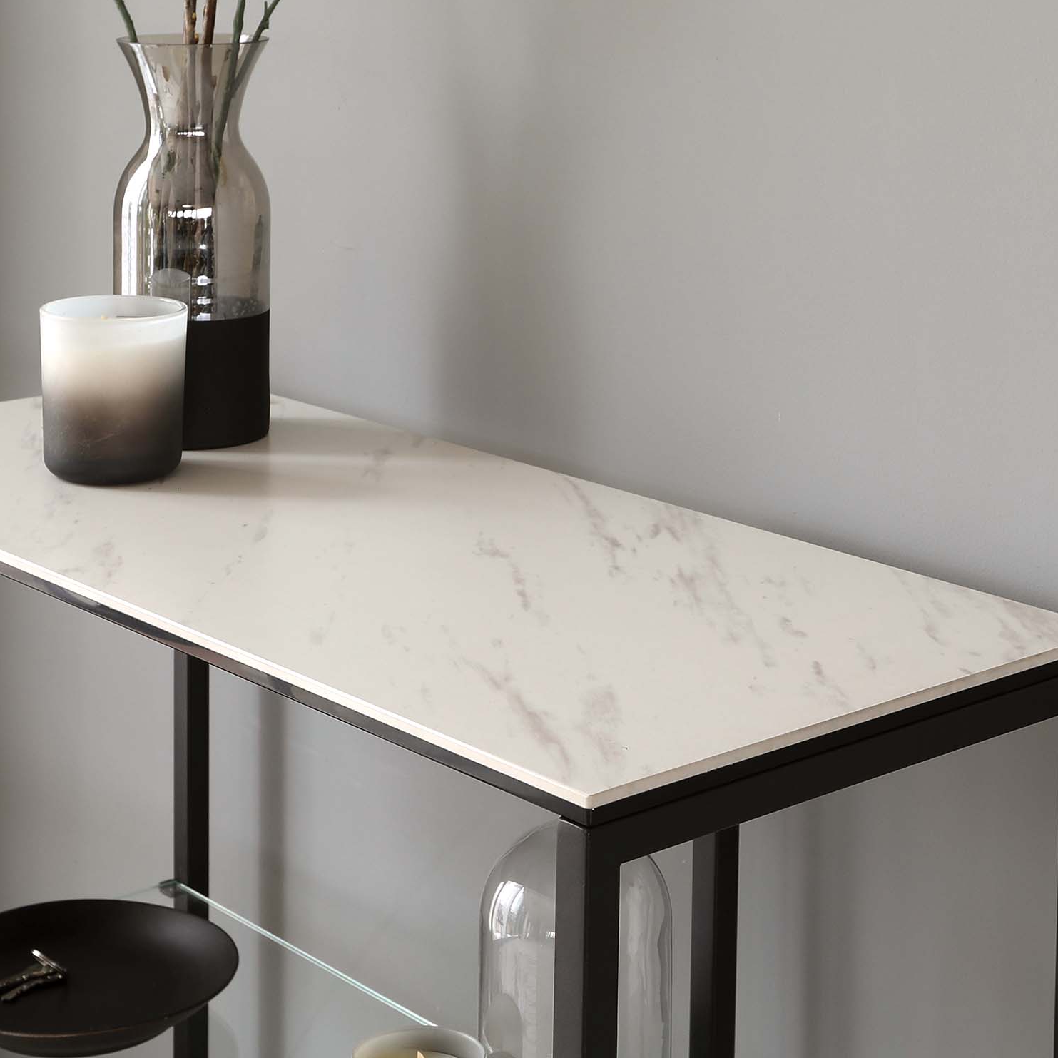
(1) How long is the clear glass vase at <201, 230> please? Report lengths in m. Tell me briefly.
Solution: About 0.23 m.
(2) In three-dimensional space, how far apart are the clear glass vase at <201, 230> and the ombre glass candle holder at <113, 387>? Report lengths in m. Answer in a sentence.
Solution: The distance is about 0.13 m.
(3) Would you mind estimating how wide the clear glass vase at <201, 230> is? Report lengths in m. Tell me briefly.
Solution: Around 0.09 m across.
(4) Measure the width of the ombre glass candle holder from the image. Report lengths in m. Tell me briefly.
Solution: 0.08 m
(5) What's the z-distance of the glass cloche dome from the camera? Report lengths in m. Tell me briefly.
Solution: 1.47 m, roughly.
